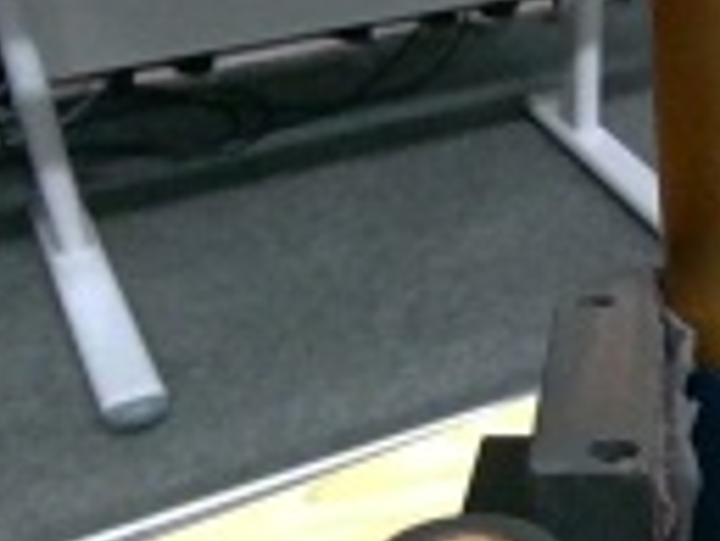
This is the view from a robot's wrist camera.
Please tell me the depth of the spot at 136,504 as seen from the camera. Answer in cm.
133.5 centimeters.

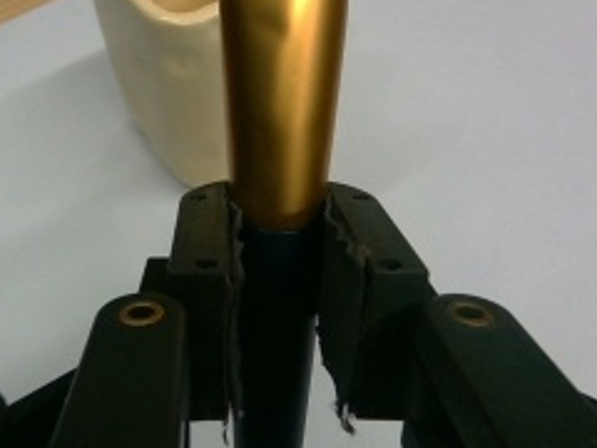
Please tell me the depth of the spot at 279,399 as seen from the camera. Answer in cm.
9.8 centimeters.

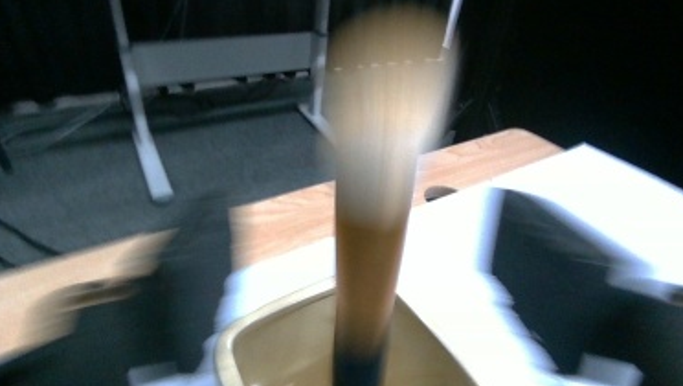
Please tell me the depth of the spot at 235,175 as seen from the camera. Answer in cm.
148.9 centimeters.

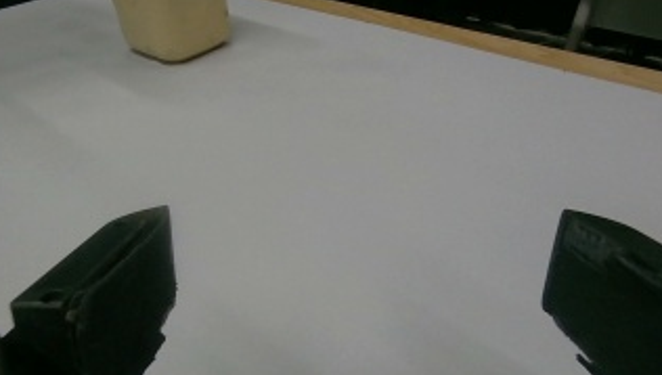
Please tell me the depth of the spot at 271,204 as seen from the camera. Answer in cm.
26.6 centimeters.

